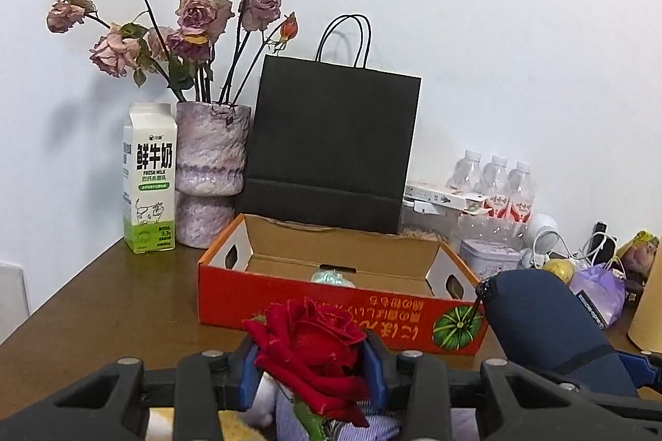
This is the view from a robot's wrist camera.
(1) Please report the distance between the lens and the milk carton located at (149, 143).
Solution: 52.8 cm.
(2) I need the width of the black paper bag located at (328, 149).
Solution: 25.0 cm.
